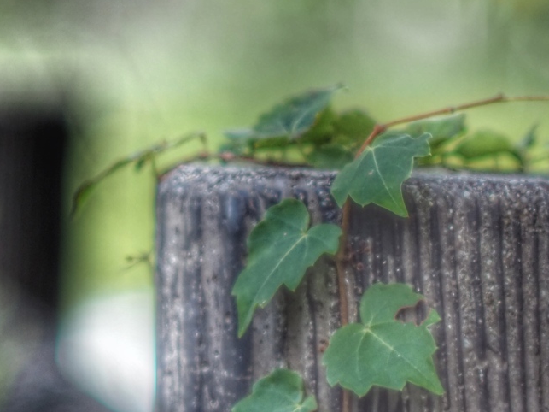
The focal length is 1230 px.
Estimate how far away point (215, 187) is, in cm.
37.2
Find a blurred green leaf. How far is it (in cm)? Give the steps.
Pixel: (485, 145)
Edge pixels: (452, 150), (515, 146)
Apparent size = √((515 - 452)² + (150 - 146)²) = 63 px
True size ≈ 2.2 cm
Distance from the camera = focal length × true size / apparent size = 1230 × 2.2 / 63 = 43.0 cm
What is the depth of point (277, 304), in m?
0.365
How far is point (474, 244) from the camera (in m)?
0.359
